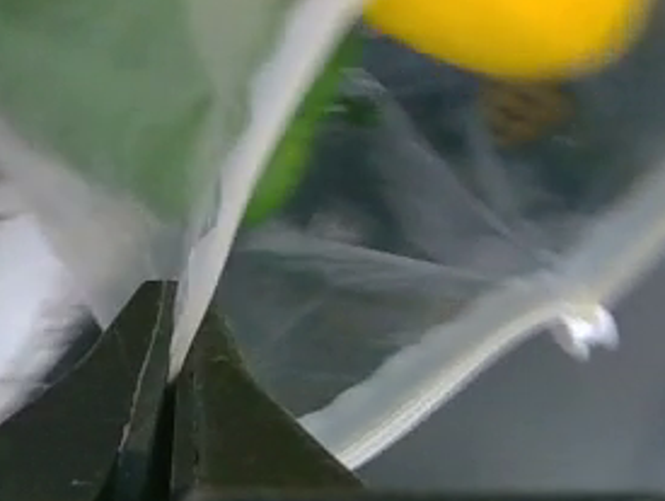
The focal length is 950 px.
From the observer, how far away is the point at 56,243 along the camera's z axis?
0.312m

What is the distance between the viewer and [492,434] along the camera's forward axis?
544 mm

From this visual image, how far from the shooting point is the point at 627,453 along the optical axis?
690 millimetres

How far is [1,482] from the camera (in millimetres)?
73

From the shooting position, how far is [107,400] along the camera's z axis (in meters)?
0.096

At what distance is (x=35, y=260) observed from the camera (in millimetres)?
306

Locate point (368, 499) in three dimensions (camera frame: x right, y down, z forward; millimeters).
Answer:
(1, 9, 34)

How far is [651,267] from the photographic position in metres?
0.667

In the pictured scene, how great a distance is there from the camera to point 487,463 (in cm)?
54.7

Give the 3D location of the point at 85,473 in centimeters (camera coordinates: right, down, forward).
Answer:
(-2.0, 1.8, 7.7)

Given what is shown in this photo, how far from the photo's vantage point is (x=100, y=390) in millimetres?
98
